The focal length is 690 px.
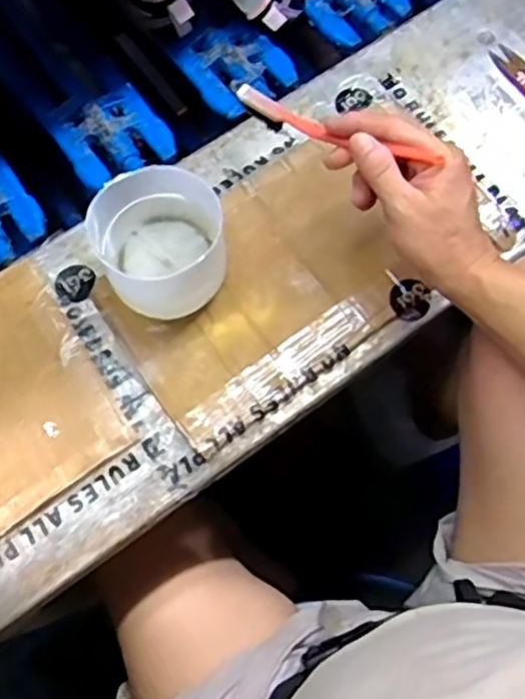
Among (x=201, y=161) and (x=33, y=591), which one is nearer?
(x=33, y=591)

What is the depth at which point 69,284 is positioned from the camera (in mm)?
552

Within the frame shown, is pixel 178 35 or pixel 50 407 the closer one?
pixel 50 407

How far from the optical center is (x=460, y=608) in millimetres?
456

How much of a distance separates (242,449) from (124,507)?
0.096m

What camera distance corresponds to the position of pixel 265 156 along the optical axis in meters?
0.596

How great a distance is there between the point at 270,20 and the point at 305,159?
0.155 metres

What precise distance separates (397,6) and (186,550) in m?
0.566

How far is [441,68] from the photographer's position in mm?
602

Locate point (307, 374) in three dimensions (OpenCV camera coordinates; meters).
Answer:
(0.034, 0.018, 0.531)

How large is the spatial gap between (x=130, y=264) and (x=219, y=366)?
10.5 centimetres

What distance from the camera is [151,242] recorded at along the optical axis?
0.540 metres

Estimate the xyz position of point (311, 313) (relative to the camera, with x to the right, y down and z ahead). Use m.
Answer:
(0.038, -0.029, 0.548)

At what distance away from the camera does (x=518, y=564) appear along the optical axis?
525mm

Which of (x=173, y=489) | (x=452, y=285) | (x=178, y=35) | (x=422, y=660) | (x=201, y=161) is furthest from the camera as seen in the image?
(x=178, y=35)

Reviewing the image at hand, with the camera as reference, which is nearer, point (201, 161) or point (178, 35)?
point (201, 161)

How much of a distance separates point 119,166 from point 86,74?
0.394 feet

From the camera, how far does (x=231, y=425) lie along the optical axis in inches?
20.37

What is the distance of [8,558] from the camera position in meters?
0.500

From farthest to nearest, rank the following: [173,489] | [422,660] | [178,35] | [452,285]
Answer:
[178,35], [173,489], [452,285], [422,660]

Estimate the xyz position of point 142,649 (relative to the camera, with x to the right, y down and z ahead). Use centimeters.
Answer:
(-10.2, 25.4, 59.9)

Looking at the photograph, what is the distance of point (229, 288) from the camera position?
1.818 ft

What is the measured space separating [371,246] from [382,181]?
10.7 cm
